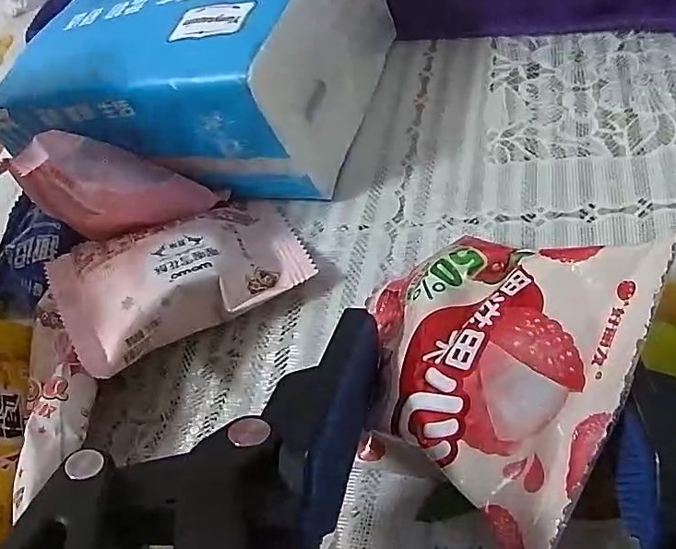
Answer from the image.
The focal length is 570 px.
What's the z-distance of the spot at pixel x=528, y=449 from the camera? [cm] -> 8.5 centimeters
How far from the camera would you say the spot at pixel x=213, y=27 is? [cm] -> 14.8 centimeters
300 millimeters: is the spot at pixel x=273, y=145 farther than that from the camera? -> No
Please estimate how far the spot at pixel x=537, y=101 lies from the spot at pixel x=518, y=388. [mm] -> 113 millimeters
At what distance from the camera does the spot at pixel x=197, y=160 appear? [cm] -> 17.1 centimeters
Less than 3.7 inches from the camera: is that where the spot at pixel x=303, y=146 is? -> No
